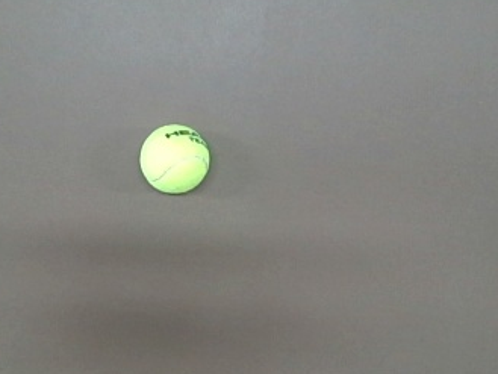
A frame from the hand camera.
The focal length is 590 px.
**Question:** Tell me if the yellow-green tennis ball at pixel x=173, y=159 would slide into a 4 cm opening without touching the sides.
**Answer:** no

**Question:** What is the distance between the camera and the yellow-green tennis ball at pixel x=173, y=159?
**Answer:** 53.8 cm

